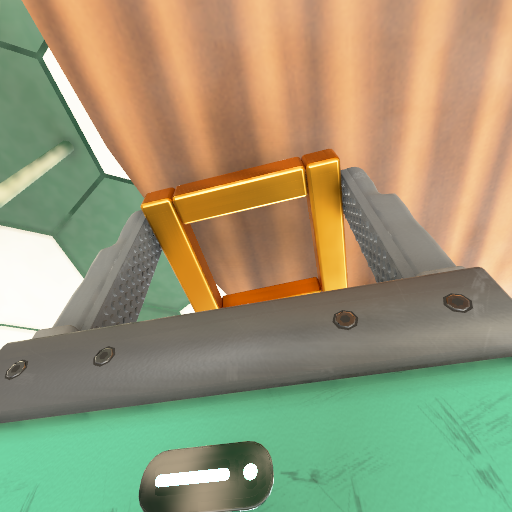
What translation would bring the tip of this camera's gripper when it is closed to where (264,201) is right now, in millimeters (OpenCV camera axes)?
(9, -1, -13)

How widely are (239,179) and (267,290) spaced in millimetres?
75

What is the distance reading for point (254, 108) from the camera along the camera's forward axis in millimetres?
164

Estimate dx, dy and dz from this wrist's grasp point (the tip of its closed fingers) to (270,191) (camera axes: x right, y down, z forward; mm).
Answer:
(11, -5, -16)

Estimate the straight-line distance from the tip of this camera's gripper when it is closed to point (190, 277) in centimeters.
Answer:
4.8

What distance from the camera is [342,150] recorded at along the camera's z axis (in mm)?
180

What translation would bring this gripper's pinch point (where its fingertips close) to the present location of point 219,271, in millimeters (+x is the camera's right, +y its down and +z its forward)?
(-23, 35, 84)

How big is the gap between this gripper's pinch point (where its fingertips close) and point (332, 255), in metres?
0.05

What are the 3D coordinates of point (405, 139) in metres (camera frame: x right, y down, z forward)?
(0.086, -0.067, 0.178)

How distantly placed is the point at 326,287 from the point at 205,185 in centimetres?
8.7

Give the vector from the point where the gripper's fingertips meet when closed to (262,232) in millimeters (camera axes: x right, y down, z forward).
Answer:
(9, 8, 60)

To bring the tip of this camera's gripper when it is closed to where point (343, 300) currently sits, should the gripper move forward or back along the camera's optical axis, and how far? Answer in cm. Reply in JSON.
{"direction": "back", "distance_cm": 8.7}

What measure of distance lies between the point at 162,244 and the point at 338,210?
0.280 feet

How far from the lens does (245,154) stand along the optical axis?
0.18 meters

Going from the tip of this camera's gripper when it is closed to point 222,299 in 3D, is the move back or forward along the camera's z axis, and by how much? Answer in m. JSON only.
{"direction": "forward", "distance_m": 0.037}

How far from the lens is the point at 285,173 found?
0.429 feet

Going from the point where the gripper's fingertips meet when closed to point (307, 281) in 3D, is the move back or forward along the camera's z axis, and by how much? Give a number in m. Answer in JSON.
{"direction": "forward", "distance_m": 0.032}

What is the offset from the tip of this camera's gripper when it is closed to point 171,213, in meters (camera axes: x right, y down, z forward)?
(-0.033, 0.004, -0.011)

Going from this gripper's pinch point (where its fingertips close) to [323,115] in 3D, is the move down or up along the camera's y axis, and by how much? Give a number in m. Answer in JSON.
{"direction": "up", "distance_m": 0.053}

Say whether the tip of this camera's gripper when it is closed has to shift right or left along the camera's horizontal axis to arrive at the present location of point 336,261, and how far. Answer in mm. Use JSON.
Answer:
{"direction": "right", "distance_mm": 47}
